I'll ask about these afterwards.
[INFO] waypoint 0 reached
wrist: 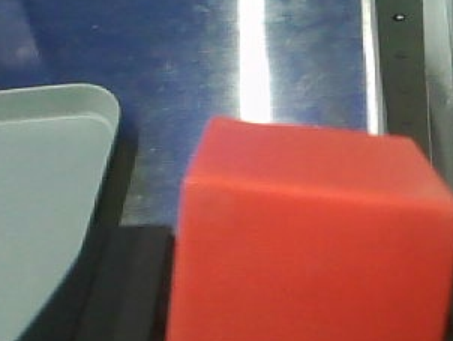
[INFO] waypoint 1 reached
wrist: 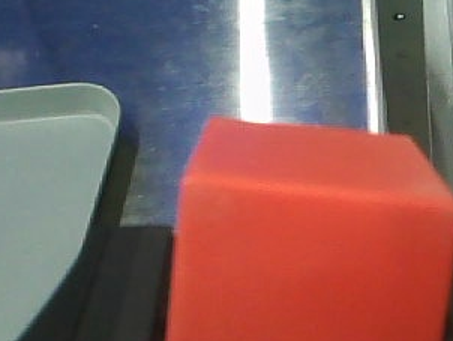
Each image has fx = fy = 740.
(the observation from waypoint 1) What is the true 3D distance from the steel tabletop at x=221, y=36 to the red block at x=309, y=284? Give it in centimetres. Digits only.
37.4
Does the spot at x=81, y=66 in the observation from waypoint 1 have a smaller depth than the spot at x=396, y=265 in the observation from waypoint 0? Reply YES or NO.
NO.
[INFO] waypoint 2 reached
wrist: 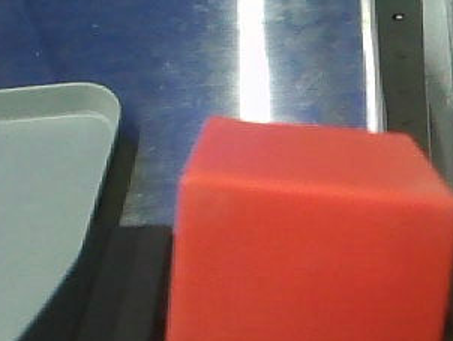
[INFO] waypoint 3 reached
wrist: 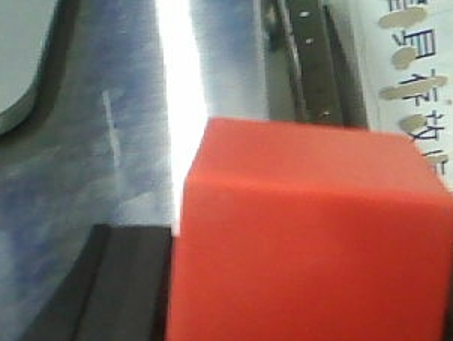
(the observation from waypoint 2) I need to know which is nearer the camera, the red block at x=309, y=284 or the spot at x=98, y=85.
red block at x=309, y=284
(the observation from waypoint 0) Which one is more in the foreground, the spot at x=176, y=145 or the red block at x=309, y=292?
red block at x=309, y=292
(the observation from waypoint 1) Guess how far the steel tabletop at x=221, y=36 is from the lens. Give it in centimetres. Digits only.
45.4
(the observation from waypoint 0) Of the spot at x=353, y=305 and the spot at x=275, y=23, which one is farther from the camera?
spot at x=275, y=23
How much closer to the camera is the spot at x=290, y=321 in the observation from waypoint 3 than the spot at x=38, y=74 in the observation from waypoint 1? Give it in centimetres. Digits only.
36.4
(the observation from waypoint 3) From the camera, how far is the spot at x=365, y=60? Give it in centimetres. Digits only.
114.7
